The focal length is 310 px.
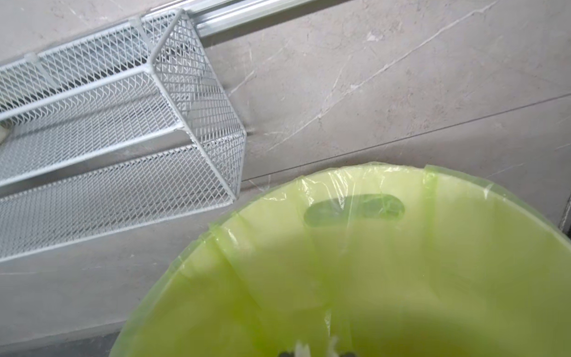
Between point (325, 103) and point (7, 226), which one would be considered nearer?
point (325, 103)

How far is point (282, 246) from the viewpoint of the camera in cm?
25.3

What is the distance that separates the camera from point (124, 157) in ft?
1.337

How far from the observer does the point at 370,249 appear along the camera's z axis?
9.85 inches

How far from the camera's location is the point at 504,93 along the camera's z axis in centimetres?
32.6

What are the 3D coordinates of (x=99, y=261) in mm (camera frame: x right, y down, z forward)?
(-298, 126, 538)

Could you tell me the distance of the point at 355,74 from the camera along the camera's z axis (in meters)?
0.325

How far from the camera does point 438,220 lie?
214mm

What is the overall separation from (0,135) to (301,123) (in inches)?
11.14

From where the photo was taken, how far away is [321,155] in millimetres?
384

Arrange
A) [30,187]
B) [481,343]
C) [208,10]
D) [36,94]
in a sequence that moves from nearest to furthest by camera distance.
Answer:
[481,343] < [208,10] < [36,94] < [30,187]

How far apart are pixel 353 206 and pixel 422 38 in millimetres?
183

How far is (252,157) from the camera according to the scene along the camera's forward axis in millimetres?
391

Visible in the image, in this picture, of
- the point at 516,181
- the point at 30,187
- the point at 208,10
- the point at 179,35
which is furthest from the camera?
the point at 30,187

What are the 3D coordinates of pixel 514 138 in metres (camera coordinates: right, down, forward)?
(0.284, -0.046, 0.352)

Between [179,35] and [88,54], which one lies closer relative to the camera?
[179,35]

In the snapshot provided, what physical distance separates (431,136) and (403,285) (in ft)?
0.618

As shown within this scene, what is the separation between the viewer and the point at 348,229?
250 mm

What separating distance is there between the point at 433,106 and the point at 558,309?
240 mm

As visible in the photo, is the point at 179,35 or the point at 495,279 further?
the point at 179,35

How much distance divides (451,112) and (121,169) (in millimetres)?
402

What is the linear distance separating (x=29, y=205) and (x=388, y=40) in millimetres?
460

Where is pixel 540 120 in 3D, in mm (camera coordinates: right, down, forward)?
(305, -65, 338)
